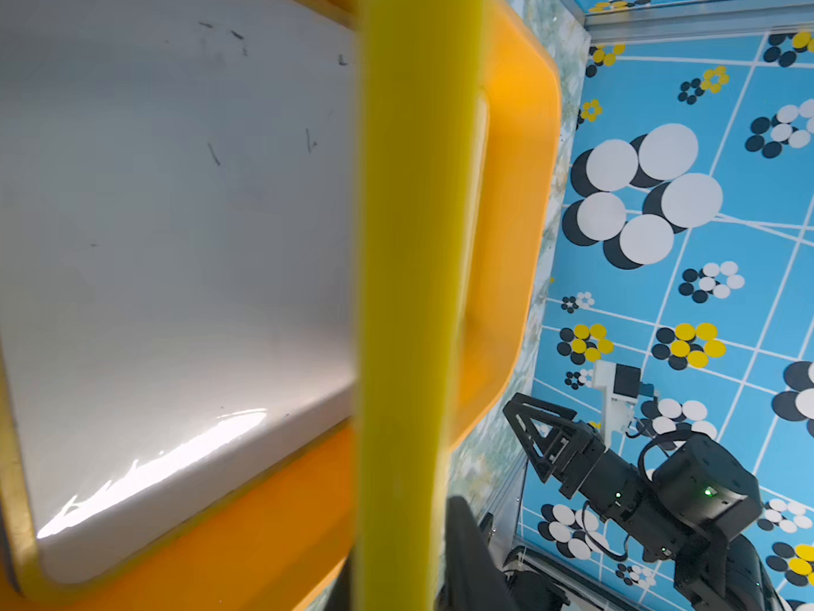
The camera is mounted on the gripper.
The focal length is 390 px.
The whiteboard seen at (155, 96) — how much sideways and how much up or down to line up?
A: right 87 mm; down 86 mm B: left 87 mm; down 86 mm C: left 87 mm; up 86 mm D: right 87 mm; up 86 mm
-> C
Say the depth of the whiteboard.
A: 133 mm B: 45 mm C: 93 mm D: 64 mm
-> A
